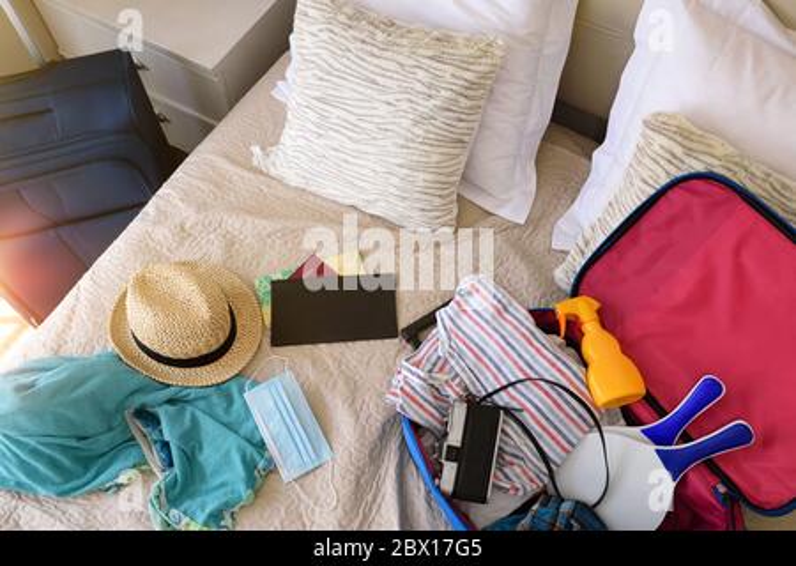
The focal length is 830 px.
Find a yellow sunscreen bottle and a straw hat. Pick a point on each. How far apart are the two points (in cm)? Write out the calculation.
Yellow sunscreen bottle: pixel (602, 358), depth ≈ 134.2 cm
Straw hat: pixel (186, 324), depth ≈ 140.9 cm
Offset in the image plane ≈ 68.8 cm
Depth offset = 140.9 - 134.2 = 6.7 cm
Distance = sqrt(offset in the image plane^2 + depth offset^2) = sqrt(68.8^2 + 6.7^2) = 69.1 cm
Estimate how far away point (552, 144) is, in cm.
178.1
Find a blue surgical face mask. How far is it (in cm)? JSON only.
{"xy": [289, 427], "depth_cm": 141.1}
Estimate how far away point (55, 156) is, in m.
1.724
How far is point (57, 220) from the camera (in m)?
1.802
